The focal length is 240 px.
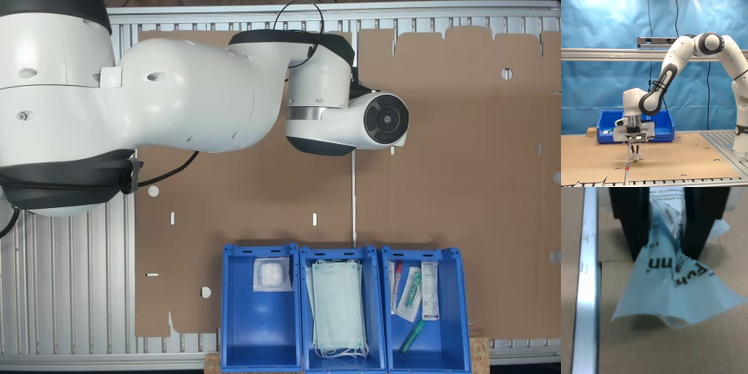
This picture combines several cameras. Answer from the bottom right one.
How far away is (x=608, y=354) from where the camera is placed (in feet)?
0.371

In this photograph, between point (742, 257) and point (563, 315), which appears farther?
point (742, 257)

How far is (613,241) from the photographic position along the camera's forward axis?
142mm

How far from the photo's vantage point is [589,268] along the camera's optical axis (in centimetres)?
13.3

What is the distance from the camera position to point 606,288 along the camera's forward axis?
0.421ft

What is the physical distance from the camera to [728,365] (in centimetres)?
11.5

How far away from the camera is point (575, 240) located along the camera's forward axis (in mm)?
141

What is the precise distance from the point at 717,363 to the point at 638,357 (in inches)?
1.48

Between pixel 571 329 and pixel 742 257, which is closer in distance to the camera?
pixel 571 329

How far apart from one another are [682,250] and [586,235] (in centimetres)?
6.3

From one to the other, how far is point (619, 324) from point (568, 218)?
0.074 m

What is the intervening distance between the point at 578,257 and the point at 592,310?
33 millimetres

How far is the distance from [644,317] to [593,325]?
0.025 meters

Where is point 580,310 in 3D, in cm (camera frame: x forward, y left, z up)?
(12.2, 3.7, -1.5)

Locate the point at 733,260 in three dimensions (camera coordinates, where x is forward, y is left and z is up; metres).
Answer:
(0.142, -0.047, 0.012)

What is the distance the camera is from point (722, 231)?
147 mm

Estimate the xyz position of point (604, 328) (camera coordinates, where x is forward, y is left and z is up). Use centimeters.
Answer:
(11.8, 2.4, -2.4)

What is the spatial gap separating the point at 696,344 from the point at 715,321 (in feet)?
0.052

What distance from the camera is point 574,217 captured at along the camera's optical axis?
148 millimetres

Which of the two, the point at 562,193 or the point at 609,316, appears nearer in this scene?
the point at 609,316

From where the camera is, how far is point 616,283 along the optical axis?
130 millimetres
